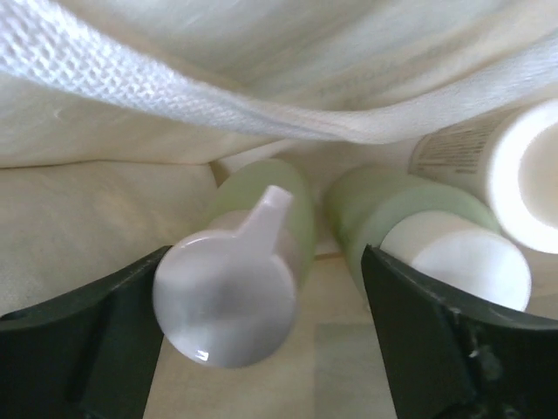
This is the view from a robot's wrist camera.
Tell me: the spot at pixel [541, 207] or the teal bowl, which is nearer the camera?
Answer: not in the image
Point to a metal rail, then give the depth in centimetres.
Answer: can't see any metal rail
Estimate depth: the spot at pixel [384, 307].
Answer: approximately 12.2 centimeters
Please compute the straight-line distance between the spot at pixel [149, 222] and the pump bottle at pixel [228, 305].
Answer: approximately 9.3 centimeters
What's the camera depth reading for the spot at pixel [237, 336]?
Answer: approximately 10.2 centimeters
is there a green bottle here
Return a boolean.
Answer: true
